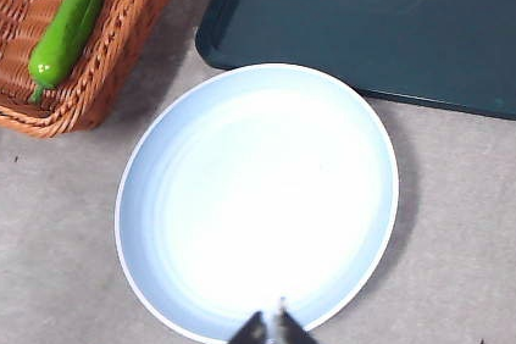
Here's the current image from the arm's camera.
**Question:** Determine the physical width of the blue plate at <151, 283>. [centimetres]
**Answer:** Somewhere near 20 centimetres.

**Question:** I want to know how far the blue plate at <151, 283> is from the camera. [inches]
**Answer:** Looks like 16 inches.

